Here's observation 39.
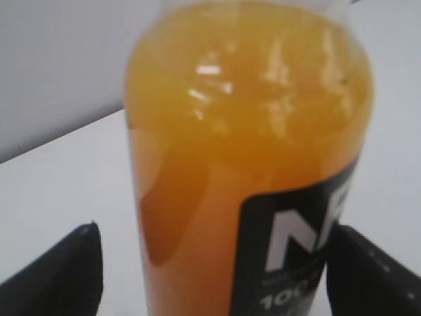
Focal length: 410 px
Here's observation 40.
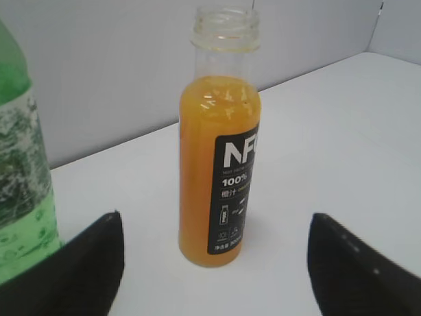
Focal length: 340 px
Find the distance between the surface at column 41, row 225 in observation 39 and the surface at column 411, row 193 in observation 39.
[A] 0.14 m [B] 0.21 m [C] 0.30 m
B
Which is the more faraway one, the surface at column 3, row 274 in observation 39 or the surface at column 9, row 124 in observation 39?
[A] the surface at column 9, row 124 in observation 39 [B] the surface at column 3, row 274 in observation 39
A
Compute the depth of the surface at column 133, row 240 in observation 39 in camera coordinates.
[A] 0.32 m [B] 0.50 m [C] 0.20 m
C
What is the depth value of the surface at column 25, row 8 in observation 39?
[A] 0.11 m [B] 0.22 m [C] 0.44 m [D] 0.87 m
B
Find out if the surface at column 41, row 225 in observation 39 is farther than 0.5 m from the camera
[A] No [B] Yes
A
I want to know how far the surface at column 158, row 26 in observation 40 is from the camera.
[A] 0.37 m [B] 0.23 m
A
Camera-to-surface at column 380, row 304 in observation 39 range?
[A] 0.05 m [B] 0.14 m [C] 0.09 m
C
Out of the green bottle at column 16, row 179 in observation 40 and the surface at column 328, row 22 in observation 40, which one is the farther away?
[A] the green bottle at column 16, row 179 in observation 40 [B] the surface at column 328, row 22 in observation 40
B
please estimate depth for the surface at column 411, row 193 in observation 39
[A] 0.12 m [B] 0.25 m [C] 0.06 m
B
